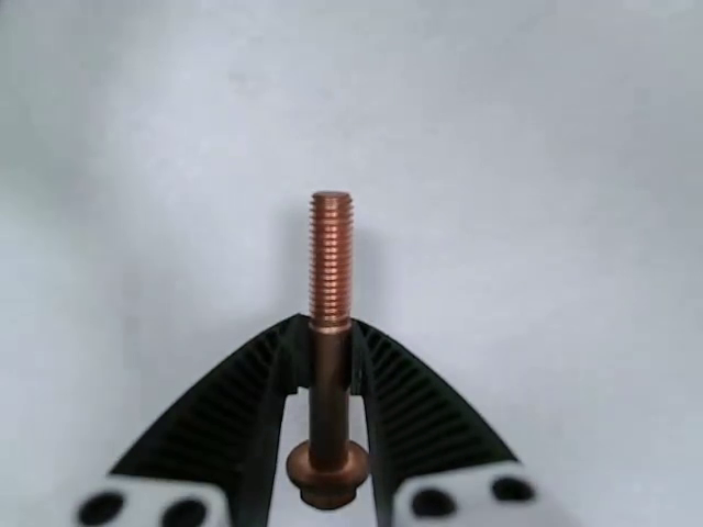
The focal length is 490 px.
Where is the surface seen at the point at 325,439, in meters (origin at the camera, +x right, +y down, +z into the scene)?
(-0.007, 0.045, 0.126)

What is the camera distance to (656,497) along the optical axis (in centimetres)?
15.0

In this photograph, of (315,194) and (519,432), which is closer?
(315,194)

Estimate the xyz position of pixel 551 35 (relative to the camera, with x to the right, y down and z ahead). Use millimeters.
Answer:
(45, -52, 112)

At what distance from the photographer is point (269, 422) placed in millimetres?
97

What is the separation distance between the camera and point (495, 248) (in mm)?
130

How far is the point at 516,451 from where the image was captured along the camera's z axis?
0.150m

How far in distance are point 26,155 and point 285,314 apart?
8.3cm

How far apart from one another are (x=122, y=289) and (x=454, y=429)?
106mm

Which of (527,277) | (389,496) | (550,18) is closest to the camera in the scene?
(389,496)

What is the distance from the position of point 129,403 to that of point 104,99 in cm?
9.4

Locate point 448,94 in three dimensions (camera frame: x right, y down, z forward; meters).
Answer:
(0.023, -0.040, 0.119)

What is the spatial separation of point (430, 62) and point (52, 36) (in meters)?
0.095

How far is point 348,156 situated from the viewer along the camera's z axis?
127 millimetres

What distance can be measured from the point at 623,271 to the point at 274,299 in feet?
0.308

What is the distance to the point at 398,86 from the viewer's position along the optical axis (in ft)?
0.393

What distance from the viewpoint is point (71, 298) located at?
151 mm

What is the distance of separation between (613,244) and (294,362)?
85 mm

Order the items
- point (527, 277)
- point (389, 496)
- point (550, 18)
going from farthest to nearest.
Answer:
point (527, 277) → point (550, 18) → point (389, 496)

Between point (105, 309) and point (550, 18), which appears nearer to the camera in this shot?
point (550, 18)

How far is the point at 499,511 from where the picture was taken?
71 millimetres

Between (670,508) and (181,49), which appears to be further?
(670,508)

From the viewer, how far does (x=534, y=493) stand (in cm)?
7.5
